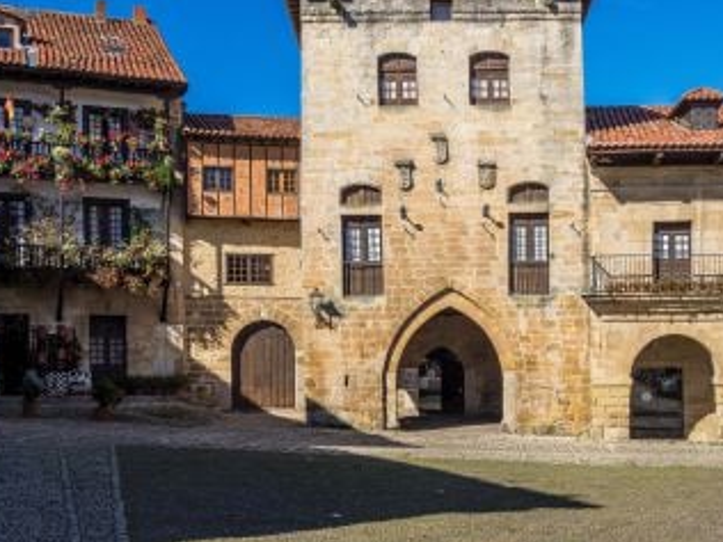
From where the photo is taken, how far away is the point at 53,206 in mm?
34391

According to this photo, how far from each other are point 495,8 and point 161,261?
11.7m

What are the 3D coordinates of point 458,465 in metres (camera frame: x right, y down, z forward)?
(1.92, 3.82, 24.12)

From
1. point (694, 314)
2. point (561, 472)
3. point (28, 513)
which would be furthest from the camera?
point (694, 314)

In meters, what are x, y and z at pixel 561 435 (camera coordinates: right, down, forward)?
(5.31, 4.37, 32.30)

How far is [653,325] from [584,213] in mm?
3505

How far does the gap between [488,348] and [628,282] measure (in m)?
6.93

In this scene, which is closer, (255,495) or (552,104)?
(255,495)

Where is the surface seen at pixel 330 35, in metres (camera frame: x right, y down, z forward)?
(-0.84, -6.46, 33.39)

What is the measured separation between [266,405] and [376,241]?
21.2 ft

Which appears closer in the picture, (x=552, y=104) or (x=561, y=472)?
(x=561, y=472)

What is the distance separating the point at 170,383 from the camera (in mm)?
35077

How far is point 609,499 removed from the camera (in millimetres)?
19450

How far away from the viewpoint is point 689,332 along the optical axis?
1247 inches

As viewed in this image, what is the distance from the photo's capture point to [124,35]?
37.3m

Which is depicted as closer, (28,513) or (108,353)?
(28,513)

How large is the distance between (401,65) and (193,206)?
733 centimetres

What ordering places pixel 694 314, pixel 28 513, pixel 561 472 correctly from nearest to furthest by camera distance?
pixel 28 513 < pixel 561 472 < pixel 694 314

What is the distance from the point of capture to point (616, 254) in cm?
3249

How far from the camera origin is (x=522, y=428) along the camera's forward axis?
32610 millimetres

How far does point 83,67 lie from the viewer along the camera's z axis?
114 ft

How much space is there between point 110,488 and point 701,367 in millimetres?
19676

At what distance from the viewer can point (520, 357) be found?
32.7 meters
